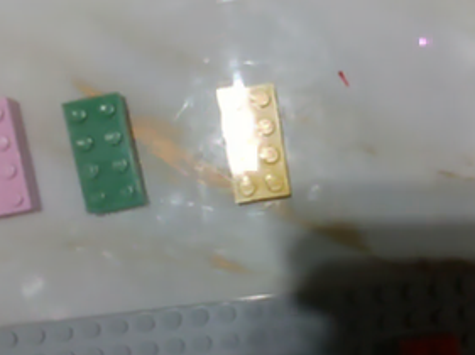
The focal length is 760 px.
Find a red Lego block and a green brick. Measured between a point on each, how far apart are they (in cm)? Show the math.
Red Lego block: pixel (430, 354), depth ≈ 22.3 cm
Green brick: pixel (95, 115), depth ≈ 21.6 cm
Gap across the image ≈ 11.8 cm
Depth gap = 22.3 - 21.6 = 0.7 cm
Total distance = √(gap across the image² + depth gap²) = √(11.8² + 0.7²) = 11.8 cm
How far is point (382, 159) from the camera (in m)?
0.227
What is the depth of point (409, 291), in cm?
22.6
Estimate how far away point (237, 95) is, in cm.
21.6
